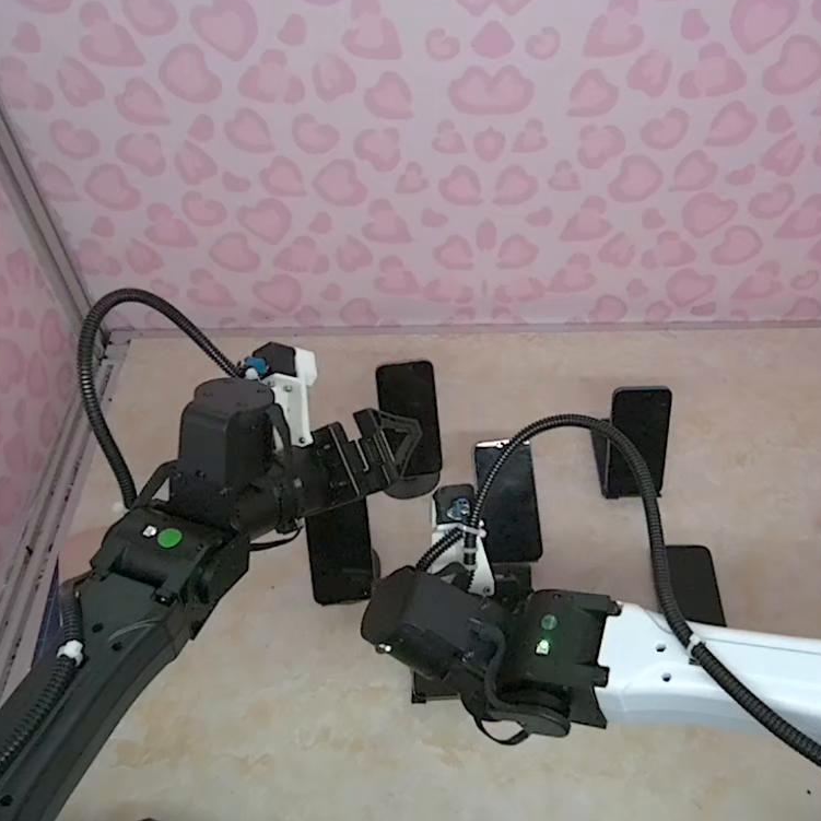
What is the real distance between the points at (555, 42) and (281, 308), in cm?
54.9
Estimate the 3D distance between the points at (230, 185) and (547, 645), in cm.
77.9
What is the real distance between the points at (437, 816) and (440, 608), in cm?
37.9
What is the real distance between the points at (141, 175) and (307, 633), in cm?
61.3
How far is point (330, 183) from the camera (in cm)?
106.8
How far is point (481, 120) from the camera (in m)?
1.009
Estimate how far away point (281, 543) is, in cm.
66.2
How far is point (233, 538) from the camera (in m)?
0.560
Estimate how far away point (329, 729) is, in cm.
86.2
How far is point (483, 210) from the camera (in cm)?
110.8
